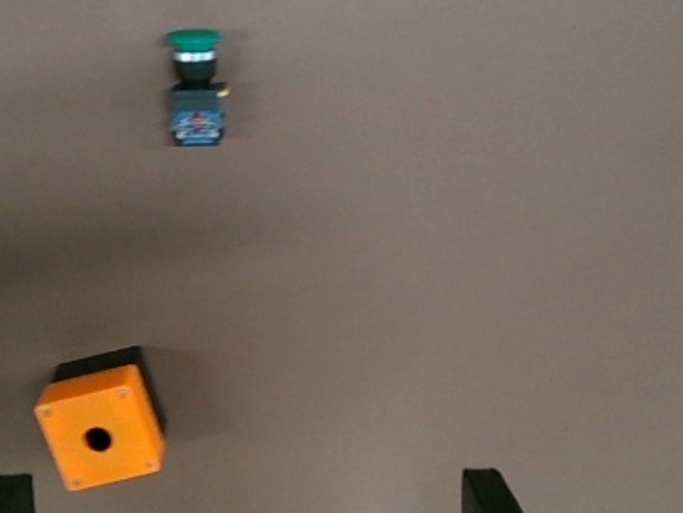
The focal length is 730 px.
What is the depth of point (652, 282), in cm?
59.5
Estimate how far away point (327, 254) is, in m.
0.574
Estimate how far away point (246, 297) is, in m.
0.583
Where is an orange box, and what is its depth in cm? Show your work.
Location: (98, 412)
Edges: (85, 360), (115, 480)
Apparent size = √((115 − 85)² + (480 − 360)²) = 124 px
True size ≈ 9.6 cm
Distance = focal length × true size ÷ apparent size = 730 × 9.6 ÷ 124 = 56.5 cm
